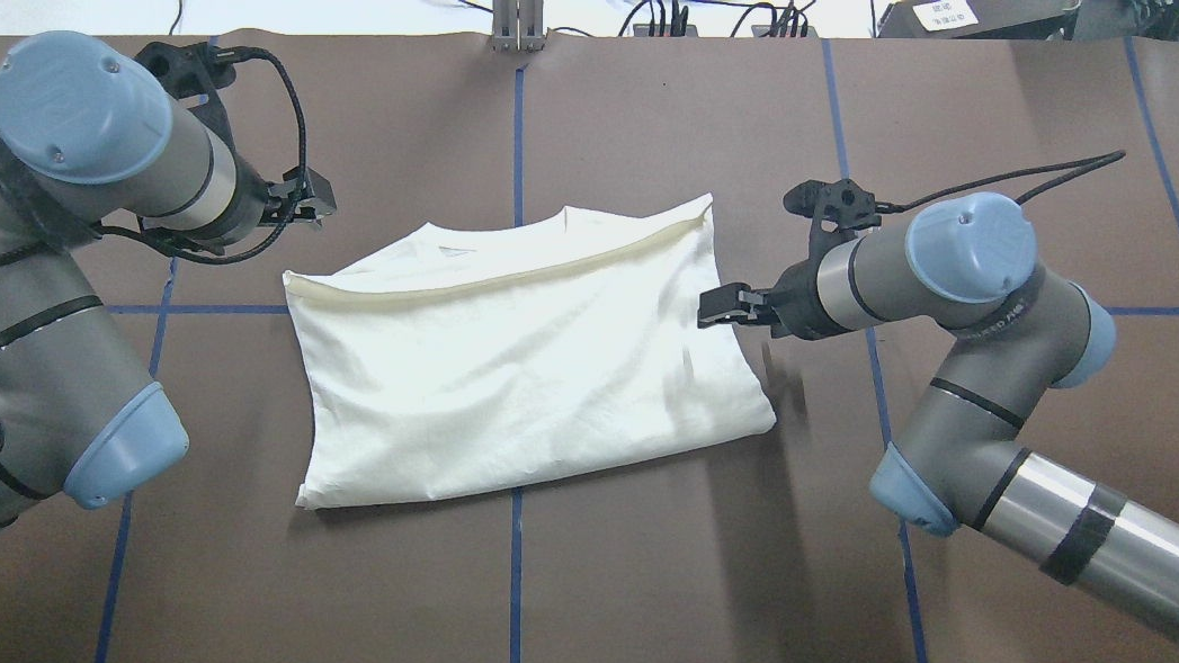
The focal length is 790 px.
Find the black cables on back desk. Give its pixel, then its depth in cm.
(661, 14), 113.8 cm
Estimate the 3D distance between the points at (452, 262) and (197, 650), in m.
0.481
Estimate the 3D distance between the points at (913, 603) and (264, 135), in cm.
91.4
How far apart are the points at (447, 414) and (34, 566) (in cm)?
43.8
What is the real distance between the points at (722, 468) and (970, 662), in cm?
29.8
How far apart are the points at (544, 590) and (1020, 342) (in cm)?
46.8
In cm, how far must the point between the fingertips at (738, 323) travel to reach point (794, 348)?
8.7
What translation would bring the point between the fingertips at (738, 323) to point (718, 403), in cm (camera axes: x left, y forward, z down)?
2.5, -1.8, 8.6
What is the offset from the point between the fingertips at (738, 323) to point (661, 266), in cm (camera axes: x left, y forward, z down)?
7.6, 4.3, -7.0
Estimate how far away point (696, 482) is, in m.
0.828
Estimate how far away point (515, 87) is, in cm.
101.5
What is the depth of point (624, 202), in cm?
95.3
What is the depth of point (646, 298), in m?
0.880
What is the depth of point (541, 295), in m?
0.897
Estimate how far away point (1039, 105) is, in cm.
101.5
